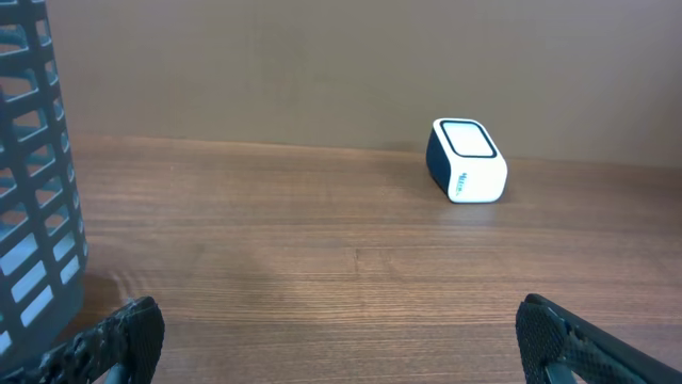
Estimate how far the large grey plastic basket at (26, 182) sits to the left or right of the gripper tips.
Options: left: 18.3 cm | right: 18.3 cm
left: 18.3 cm

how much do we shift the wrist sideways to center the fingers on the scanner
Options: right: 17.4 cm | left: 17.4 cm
right: 17.4 cm

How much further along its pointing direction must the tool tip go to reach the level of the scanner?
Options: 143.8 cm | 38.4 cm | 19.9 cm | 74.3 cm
38.4 cm

